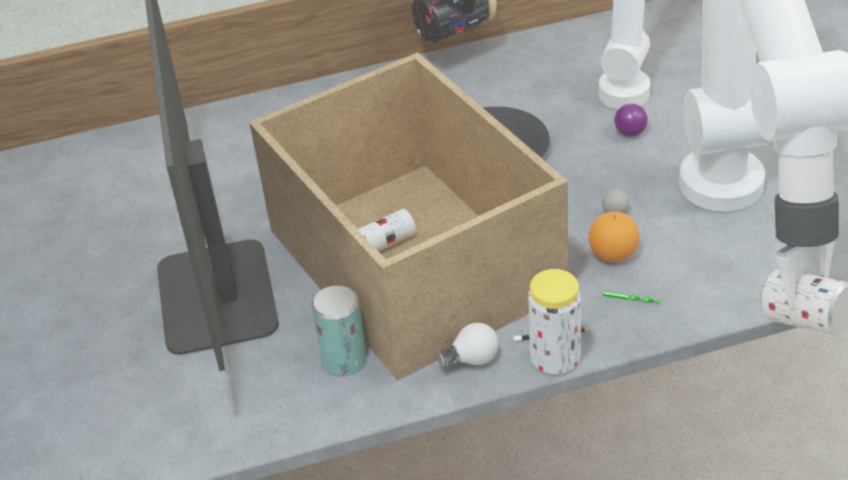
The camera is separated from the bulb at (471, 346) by 6.2 ft.
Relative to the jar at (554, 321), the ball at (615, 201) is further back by 0.9 ft.
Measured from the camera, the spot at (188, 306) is 6.7 ft away.
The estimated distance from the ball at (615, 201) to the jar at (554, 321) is 1.2 ft.
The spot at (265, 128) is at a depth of 6.7 ft.
